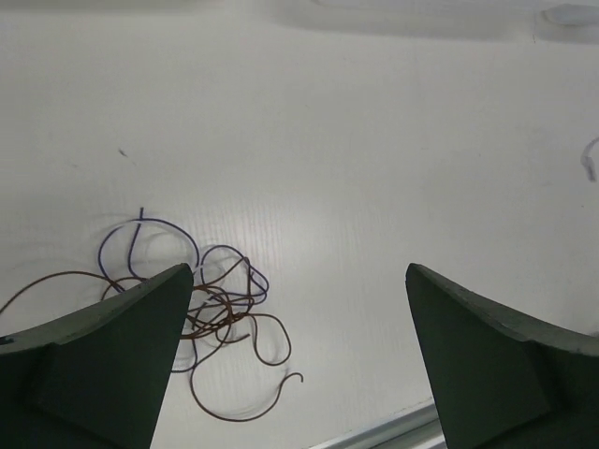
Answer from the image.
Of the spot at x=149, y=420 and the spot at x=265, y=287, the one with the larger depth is the spot at x=265, y=287.
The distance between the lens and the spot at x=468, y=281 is 40.7 cm.
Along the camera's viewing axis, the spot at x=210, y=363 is 29.7 cm out.
